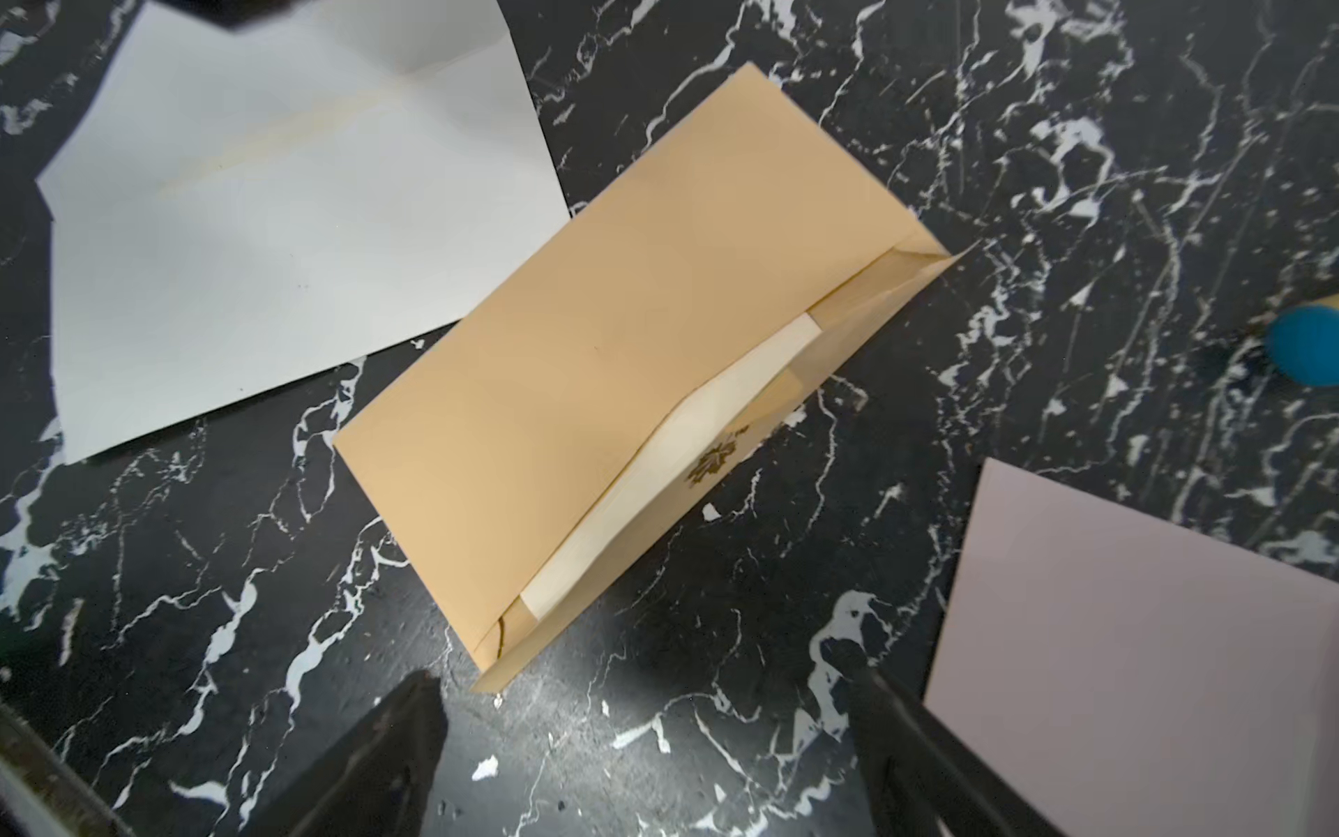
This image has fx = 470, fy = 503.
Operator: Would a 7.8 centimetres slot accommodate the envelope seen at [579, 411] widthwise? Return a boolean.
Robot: false
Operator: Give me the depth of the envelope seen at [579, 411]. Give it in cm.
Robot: around 17.5 centimetres
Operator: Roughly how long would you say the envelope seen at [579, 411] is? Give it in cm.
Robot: around 22.0 centimetres
